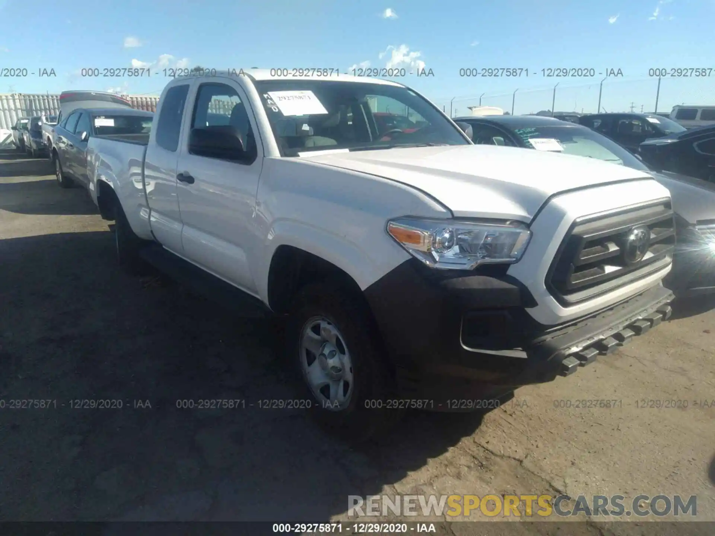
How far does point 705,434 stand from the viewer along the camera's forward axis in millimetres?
3121

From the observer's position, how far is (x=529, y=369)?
2.31 m

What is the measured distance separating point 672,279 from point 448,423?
7.93 feet

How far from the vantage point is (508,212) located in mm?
2338

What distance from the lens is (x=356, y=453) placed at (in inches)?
117

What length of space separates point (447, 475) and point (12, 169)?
58.7 ft

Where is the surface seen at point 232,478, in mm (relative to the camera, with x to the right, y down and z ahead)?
(-653, 1103, 2762)

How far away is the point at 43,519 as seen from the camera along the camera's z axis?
249cm

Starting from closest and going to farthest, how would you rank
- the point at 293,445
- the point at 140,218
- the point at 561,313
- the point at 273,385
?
the point at 561,313
the point at 293,445
the point at 273,385
the point at 140,218

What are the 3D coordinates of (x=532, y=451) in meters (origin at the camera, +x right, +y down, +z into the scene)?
(0.99, 1.04, 2.98)

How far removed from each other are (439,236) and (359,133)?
1731mm

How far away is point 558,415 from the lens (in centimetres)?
333

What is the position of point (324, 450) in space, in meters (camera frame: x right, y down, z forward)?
(-0.18, 1.04, 2.99)

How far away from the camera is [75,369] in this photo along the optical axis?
3.86m

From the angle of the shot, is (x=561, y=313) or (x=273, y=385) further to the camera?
(x=273, y=385)

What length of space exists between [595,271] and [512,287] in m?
0.55

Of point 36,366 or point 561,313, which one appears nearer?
point 561,313

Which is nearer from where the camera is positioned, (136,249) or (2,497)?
(2,497)

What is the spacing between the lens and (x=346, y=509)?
2.58 m

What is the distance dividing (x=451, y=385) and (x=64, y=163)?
1127 centimetres

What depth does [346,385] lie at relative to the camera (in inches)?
115

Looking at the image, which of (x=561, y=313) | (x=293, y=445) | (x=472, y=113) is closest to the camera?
(x=561, y=313)

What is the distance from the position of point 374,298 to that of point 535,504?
1302 millimetres
